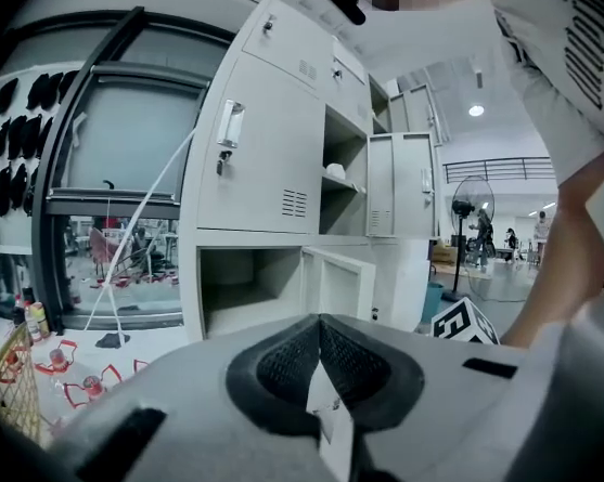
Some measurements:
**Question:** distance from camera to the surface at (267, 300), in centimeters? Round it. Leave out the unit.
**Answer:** 56

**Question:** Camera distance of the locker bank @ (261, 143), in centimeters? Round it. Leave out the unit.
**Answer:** 33

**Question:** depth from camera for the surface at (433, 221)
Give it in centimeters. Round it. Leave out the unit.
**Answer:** 48

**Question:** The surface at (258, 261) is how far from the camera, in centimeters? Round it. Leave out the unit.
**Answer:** 70

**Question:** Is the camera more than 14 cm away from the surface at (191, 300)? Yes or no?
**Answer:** Yes

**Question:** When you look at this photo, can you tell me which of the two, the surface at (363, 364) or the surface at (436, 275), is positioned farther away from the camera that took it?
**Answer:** surface at (436, 275)

